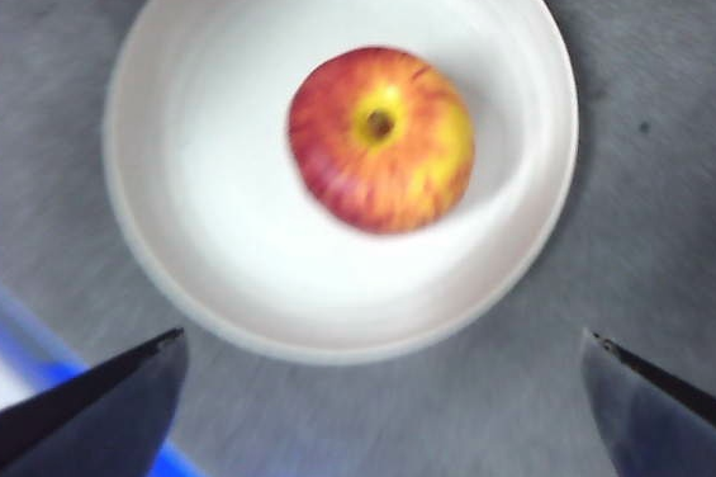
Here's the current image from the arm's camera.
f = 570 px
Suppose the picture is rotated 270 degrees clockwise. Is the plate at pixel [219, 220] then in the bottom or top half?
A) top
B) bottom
B)
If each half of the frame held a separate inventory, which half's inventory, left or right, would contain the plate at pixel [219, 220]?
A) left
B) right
A)
